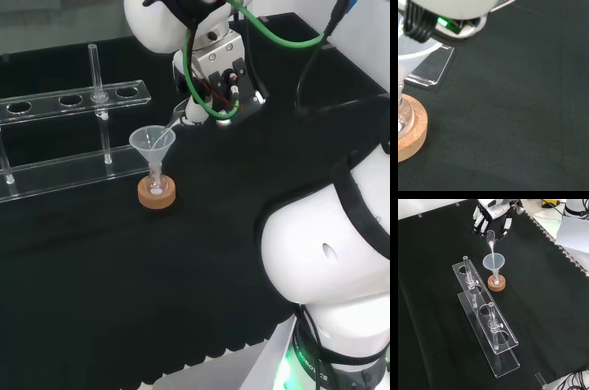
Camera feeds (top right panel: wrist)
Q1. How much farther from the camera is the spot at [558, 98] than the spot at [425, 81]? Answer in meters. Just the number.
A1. 0.055

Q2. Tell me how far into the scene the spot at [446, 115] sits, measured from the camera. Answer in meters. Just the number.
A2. 0.335

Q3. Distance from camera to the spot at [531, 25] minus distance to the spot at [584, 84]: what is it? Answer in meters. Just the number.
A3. 0.082

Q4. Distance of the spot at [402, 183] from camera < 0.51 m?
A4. yes

